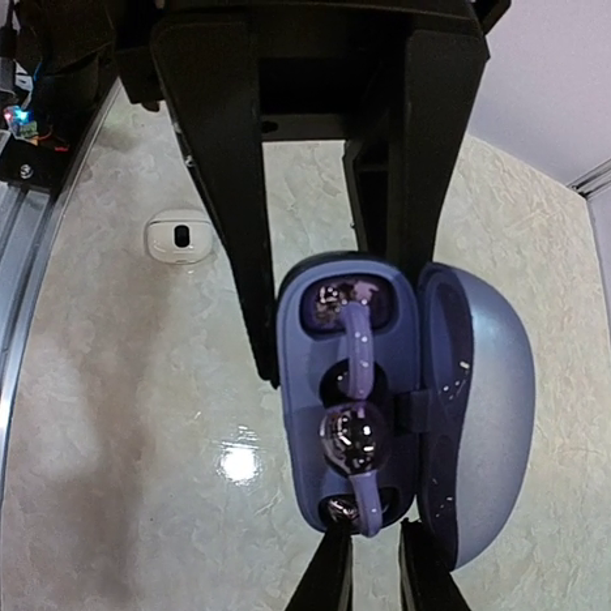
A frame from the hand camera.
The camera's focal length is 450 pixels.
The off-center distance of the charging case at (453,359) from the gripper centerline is 0.013 meters to the right.
